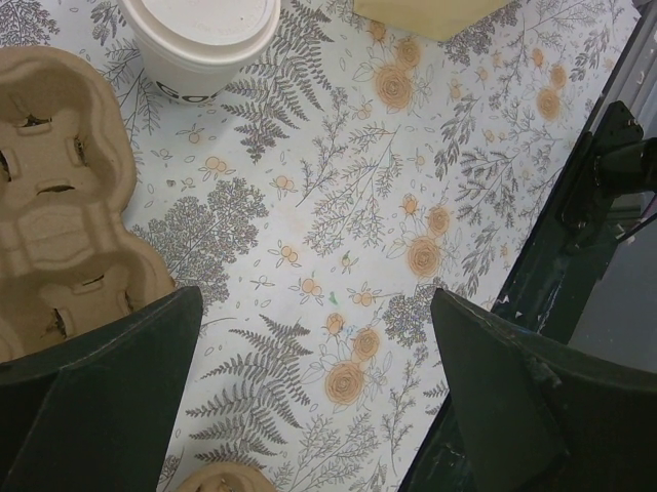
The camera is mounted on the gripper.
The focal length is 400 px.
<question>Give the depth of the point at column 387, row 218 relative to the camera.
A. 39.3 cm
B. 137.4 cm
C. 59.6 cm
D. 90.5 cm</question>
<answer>A</answer>
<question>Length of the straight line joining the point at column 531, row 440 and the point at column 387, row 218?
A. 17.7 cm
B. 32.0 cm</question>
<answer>B</answer>
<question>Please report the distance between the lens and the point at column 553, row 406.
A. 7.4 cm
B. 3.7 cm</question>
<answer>A</answer>
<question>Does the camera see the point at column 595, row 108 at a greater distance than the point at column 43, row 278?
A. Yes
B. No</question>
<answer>A</answer>
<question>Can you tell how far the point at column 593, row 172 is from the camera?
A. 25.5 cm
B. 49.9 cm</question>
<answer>B</answer>
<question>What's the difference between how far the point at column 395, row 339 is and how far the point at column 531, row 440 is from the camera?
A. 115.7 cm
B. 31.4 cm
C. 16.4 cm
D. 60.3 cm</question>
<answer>B</answer>
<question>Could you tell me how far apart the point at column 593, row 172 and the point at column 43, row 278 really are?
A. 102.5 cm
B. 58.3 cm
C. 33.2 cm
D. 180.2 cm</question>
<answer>B</answer>
